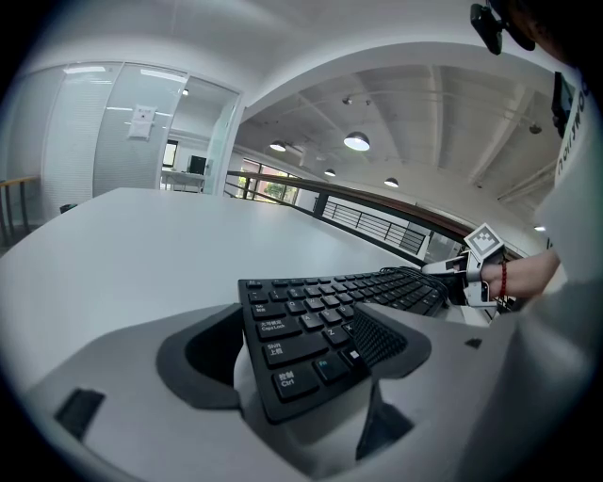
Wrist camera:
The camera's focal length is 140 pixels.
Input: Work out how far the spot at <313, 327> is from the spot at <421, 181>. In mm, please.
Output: 6551 millimetres
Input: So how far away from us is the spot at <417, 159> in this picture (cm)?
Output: 366.7 centimetres
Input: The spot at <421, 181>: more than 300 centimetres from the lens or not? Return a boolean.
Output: true
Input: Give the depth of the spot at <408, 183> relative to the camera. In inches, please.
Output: 179.7 inches
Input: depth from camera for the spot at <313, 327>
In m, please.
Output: 0.096 metres
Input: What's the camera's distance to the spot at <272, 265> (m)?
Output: 0.228 metres
